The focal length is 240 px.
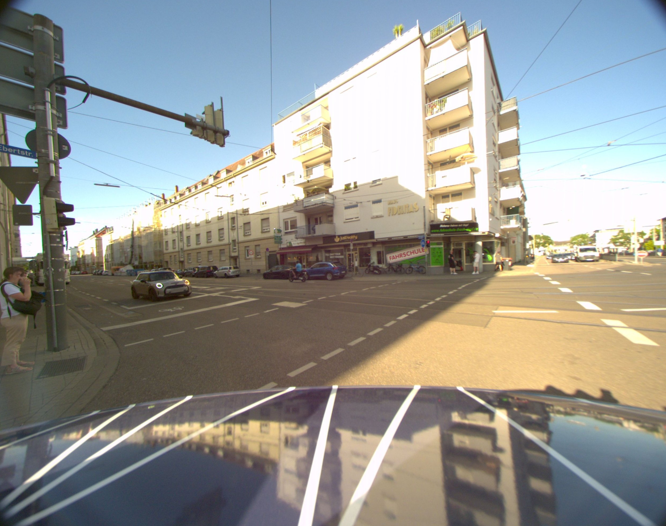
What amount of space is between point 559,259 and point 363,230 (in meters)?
33.5

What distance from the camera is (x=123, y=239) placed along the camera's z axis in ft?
232

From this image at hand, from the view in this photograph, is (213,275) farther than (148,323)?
Yes

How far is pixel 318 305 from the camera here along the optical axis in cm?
858

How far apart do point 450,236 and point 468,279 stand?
7.77 meters

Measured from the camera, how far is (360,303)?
8456mm

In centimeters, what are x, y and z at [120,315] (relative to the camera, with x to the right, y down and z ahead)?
(-837, 208, 963)

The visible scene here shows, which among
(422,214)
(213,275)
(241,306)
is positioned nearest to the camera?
(241,306)

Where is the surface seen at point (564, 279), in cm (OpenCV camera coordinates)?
(1246, 87, 1293)

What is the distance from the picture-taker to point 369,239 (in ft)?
71.0

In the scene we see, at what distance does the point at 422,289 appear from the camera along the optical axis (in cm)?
1160

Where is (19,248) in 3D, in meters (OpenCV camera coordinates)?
(-69.07, -3.08, 54.37)

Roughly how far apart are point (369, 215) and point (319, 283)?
27.2 feet

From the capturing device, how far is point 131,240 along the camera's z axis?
209ft

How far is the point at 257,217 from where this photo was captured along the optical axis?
32036 millimetres

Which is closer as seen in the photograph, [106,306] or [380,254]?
[106,306]

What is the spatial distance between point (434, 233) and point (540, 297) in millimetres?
11359

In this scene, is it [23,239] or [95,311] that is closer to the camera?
[95,311]

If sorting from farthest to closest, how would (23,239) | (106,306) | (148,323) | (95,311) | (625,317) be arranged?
(23,239), (106,306), (95,311), (148,323), (625,317)

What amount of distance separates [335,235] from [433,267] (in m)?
9.54

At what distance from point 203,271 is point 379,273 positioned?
81.5 ft

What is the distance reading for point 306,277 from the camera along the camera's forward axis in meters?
18.0

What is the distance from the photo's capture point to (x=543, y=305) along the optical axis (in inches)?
271
